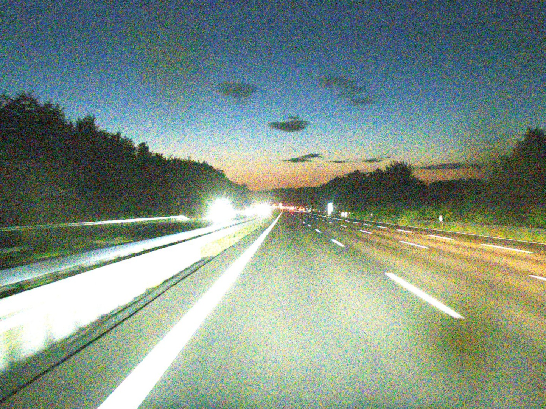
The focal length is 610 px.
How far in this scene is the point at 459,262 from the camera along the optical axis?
19.0m

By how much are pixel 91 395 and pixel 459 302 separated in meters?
6.73

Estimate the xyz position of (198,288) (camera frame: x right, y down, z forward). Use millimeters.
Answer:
(-1454, 1575, 12070)

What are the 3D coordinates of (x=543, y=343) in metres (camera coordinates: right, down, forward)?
(3.27, 1.61, 7.25)

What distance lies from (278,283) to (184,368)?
23.8 feet

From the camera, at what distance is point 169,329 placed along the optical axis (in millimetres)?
7955

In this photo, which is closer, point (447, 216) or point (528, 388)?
point (528, 388)

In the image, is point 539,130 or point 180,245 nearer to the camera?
point 180,245

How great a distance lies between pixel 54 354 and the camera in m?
6.89

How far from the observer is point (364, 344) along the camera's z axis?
7.12 m

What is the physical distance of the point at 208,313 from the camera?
9175 mm

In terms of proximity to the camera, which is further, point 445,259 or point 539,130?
point 539,130

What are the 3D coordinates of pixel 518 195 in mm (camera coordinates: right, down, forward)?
(20601, -733, 50521)

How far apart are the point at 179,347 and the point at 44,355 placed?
4.83ft

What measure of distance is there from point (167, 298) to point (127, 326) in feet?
8.71

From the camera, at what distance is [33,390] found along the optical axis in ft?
17.1

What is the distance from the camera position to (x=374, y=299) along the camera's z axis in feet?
34.8

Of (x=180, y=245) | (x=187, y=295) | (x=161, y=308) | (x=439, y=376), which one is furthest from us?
(x=180, y=245)

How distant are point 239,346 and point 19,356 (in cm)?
245

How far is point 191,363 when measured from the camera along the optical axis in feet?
20.5

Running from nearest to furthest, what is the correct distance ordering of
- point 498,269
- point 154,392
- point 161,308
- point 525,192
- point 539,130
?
point 154,392 → point 161,308 → point 498,269 → point 525,192 → point 539,130

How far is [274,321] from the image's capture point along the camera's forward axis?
28.2 ft

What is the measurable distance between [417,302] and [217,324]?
12.7 feet
